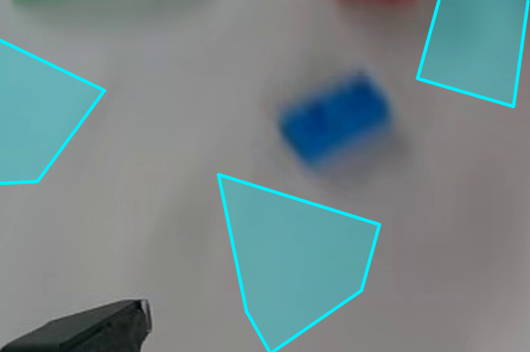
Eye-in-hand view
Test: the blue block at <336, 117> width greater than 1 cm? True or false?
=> True.
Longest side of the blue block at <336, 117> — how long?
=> Lengthwise, the blue block at <336, 117> comes in at around 3.3 cm.
